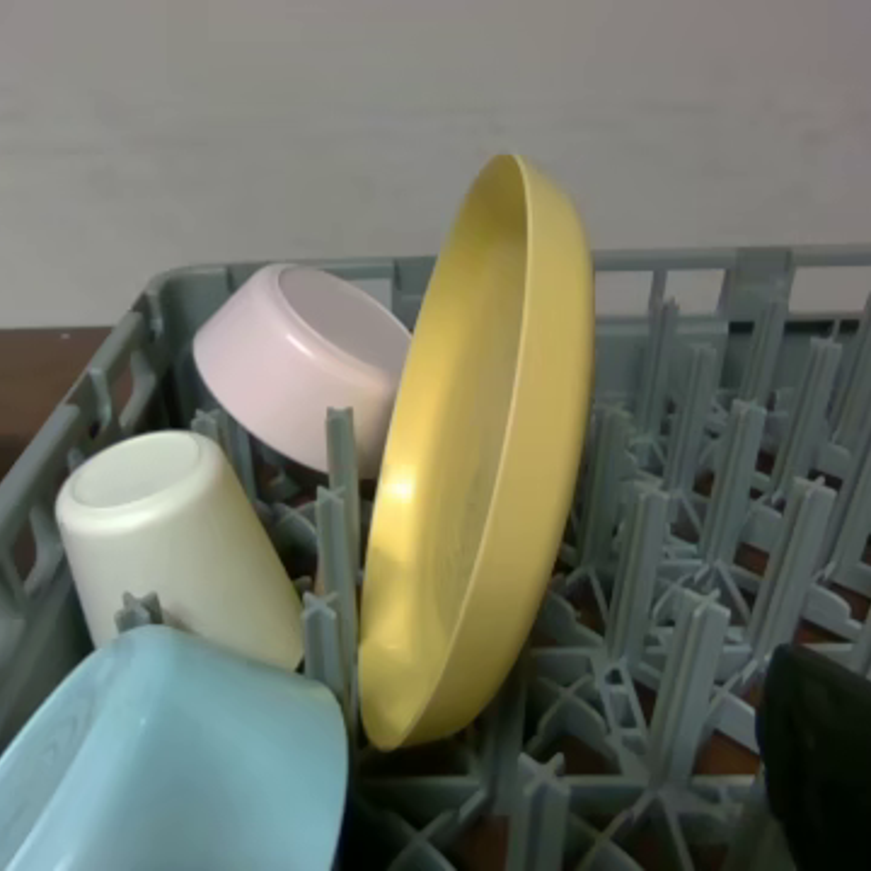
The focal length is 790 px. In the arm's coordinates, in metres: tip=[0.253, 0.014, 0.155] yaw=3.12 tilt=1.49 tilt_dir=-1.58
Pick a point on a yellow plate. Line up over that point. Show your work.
Yellow plate: pixel (485, 339)
Going straight down, the gripper lands: below the picture
Error right in the picture ~ 0.044 m
Error up in the picture ~ 0.207 m
Picture right, in the arm's axes = (cos(yaw), sin(yaw)) = (cos(3.12), sin(3.12)) = (-1.000, 0.022)
Picture up, in the arm's axes = (-sin(yaw), cos(yaw)) = (-0.022, -1.000)
Move = error right * picture right + error up * picture up = 0.044 * (-1.000, 0.022) + 0.207 * (-0.022, -1.000) = (-0.049, -0.206) m
Target = tip + move = (0.253, 0.014) + (-0.049, -0.206) = (0.204, -0.192) m
Length of the move = sqrt((-0.049)**2 + (-0.206)**2) = 0.212 m
Lined up before the move (within 0.02 m)? 0.212 >= 0.02, so no
